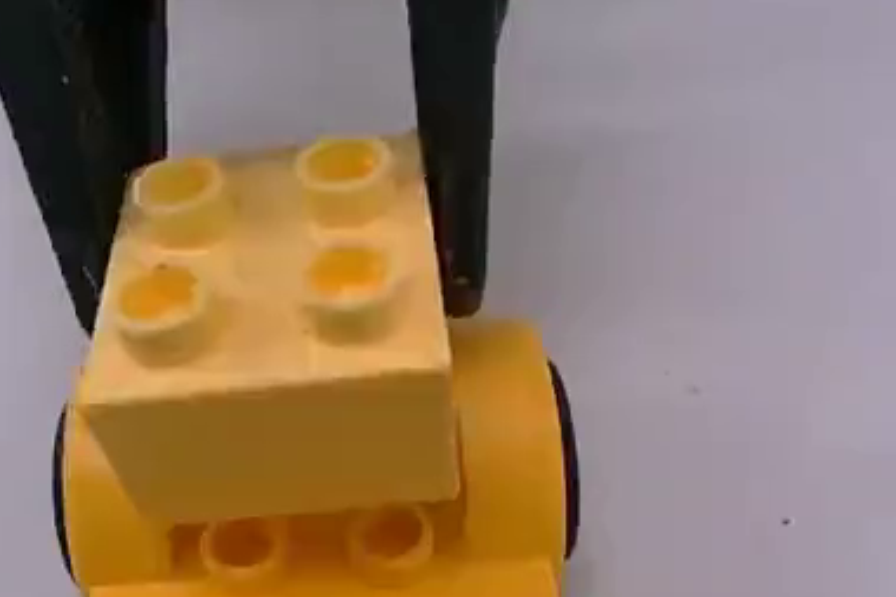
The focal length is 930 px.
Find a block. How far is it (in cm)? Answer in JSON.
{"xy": [265, 374], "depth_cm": 8.0}
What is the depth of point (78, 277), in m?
0.100
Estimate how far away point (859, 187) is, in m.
0.163
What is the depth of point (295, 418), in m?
0.082
